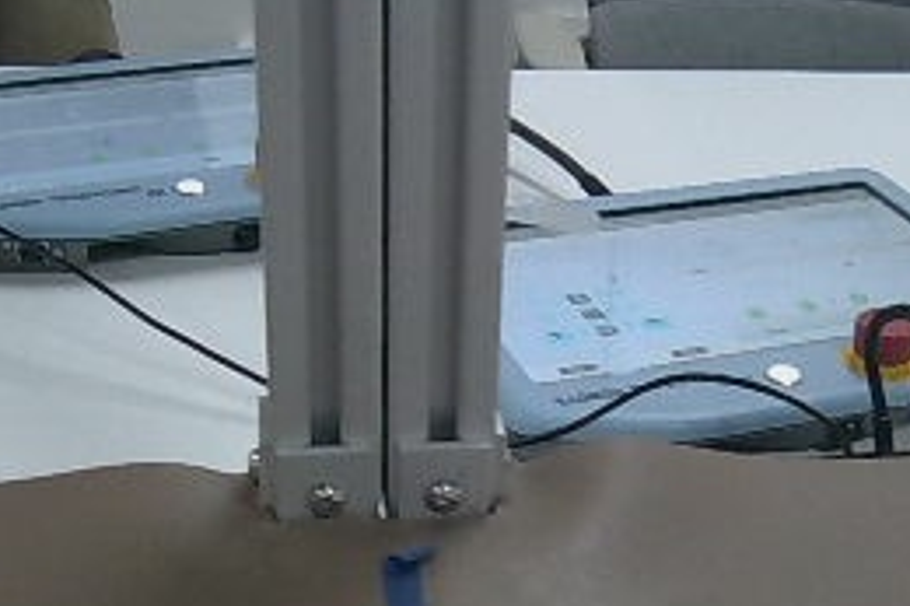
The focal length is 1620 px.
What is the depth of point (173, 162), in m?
0.86
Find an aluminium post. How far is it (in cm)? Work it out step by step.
Pixel: (376, 71)
Edge pixels: (260, 87), (509, 87)
Size in the image = 509 − 260 = 249 px
Real size ≈ 6.2 cm
Depth = focal length × real size ÷ size in the image = 1620 × 6.2 ÷ 249 = 40.3 cm
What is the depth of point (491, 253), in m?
0.44
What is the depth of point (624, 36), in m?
1.60
